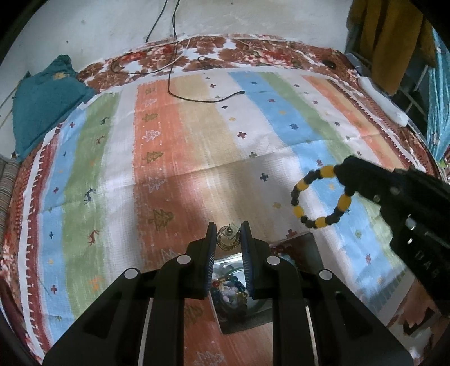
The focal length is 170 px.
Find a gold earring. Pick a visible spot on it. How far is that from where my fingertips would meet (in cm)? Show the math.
Where the fingertips would meet: pixel (227, 231), depth ≈ 13.1 cm
Gold earring: pixel (228, 239), depth ≈ 11.6 cm
Forward = object depth - fingertip depth = 11.6 - 13.1 = -1.5 cm
Right of the fingertips ≈ 0.1 cm
Down from the fingertips ≈ 0.2 cm
Total distance = √(forward² + right² + down²) = √((-1.5)² + 0.1² + 0.2²) = 1.5 cm
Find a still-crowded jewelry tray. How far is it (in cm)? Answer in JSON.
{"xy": [233, 292], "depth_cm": 19.6}
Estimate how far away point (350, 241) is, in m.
0.249
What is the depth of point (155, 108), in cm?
38.7
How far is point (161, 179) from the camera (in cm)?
28.6
